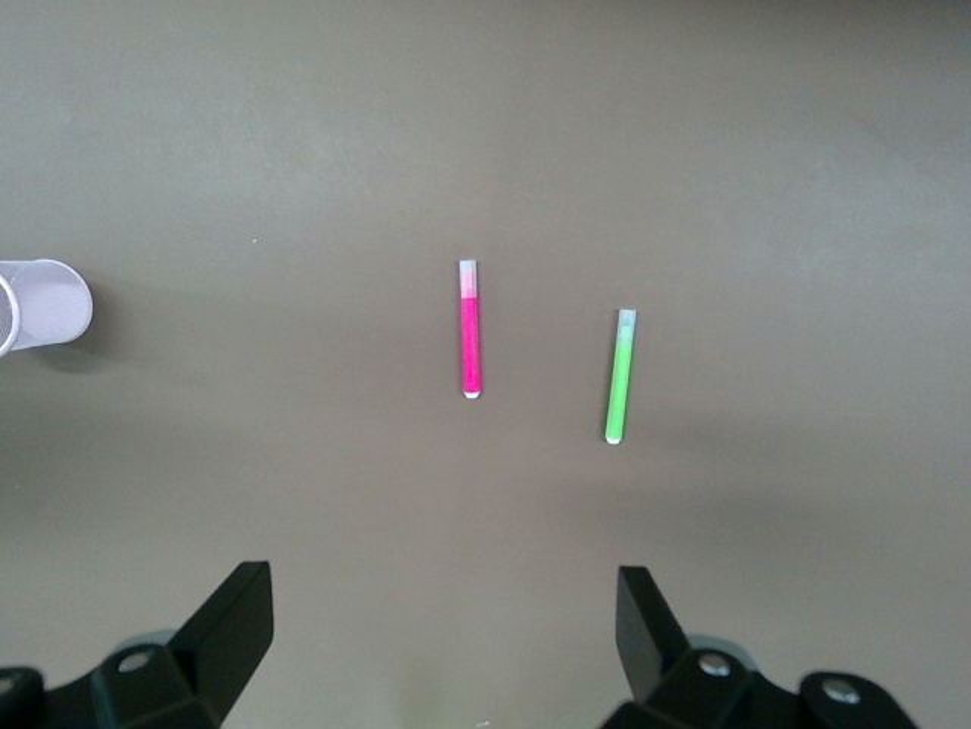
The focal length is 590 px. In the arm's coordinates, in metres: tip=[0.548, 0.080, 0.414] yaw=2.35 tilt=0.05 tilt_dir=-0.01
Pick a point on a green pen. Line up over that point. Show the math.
Green pen: pixel (625, 319)
Spot straight below the gripper: (487, 365)
Error right in the picture ≈ 0.132 m
Error up in the picture ≈ 0.044 m
Picture right, in the arm's axes = (cos(yaw), sin(yaw)) = (cos(2.35), sin(2.35)) = (-0.703, 0.711)
Picture up, in the arm's axes = (-sin(yaw), cos(yaw)) = (-0.711, -0.703)
Move = error right × picture right + error up × picture up = 0.132 × (-0.703, 0.711) + 0.044 × (-0.711, -0.703) = (-0.124, 0.063) m
Target = tip + move = (0.548, 0.080) + (-0.124, 0.063) = (0.424, 0.143) m
Length of the move = √((-0.124)² + 0.063²) = 0.139 m
Lined up already (within 0.02 m)? 0.139 ≥ 0.02, so no
